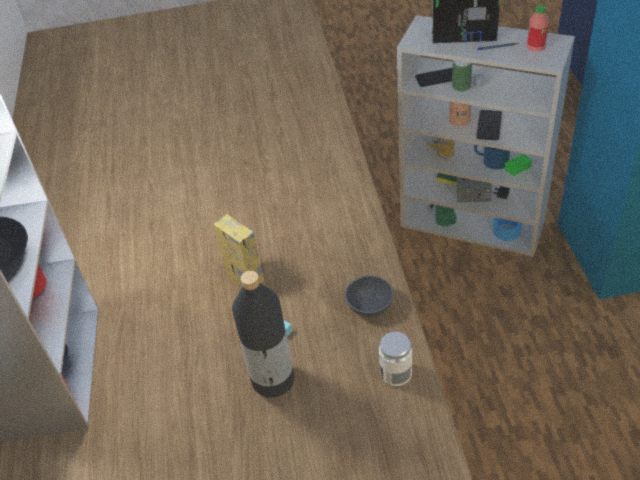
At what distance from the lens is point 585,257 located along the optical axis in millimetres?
2829

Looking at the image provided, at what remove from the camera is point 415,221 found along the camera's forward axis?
3.11 m

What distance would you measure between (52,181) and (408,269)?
1.38 meters

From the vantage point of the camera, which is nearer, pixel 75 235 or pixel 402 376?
pixel 402 376

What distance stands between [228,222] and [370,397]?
18.39 inches

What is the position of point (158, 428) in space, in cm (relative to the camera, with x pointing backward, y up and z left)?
(-153.5, -36.7, 31.4)

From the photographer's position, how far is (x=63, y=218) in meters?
1.98

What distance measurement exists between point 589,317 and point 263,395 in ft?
5.15

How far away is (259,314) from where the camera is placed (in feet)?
4.56

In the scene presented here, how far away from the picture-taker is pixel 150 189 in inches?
79.90

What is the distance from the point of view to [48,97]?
2363 mm

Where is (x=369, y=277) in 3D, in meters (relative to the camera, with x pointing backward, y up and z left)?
(-1.702, -0.081, -0.107)

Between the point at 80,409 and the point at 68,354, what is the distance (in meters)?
0.15

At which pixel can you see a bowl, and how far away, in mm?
[369,296], 1712 mm

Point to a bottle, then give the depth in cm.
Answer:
[263, 337], 142.2 cm

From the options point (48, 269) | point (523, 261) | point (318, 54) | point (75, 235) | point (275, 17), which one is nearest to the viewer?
point (48, 269)

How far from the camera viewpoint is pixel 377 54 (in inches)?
156.39

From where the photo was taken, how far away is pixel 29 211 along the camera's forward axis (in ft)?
4.90

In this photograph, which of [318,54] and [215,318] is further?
[318,54]
